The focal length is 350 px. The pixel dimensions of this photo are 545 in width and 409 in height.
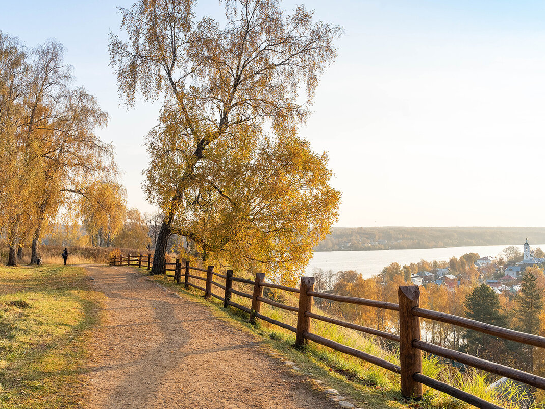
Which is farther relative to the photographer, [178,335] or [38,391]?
[178,335]

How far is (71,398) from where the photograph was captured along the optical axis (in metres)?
4.11

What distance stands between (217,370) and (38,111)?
81.0 feet

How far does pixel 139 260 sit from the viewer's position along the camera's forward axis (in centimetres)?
2692

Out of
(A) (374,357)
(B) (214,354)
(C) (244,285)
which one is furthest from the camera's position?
(C) (244,285)

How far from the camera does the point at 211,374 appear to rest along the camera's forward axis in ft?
16.9

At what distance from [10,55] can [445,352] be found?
85.0ft

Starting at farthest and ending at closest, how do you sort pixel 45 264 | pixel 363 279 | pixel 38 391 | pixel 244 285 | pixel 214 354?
1. pixel 363 279
2. pixel 45 264
3. pixel 244 285
4. pixel 214 354
5. pixel 38 391

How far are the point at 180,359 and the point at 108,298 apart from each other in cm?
726

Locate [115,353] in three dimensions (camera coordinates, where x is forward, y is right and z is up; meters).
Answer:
(5.95, -2.69, -2.55)

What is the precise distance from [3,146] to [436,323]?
5157 cm

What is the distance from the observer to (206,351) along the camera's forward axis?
6.34m

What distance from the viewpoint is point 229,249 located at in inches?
591

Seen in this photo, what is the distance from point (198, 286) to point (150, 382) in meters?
8.89

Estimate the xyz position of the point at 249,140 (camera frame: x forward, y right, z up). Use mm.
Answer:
(15848, -1035, 2918)

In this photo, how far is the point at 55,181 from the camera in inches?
885

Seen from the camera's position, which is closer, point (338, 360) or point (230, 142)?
point (338, 360)

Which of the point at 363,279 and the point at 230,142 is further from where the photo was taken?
the point at 363,279

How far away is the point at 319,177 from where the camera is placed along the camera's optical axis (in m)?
15.6

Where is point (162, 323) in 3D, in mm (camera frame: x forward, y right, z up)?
(8367, -2657, -2857)

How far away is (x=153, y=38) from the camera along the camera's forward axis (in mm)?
18067

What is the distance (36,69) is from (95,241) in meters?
26.2

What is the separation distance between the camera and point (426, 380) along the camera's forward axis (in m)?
4.27
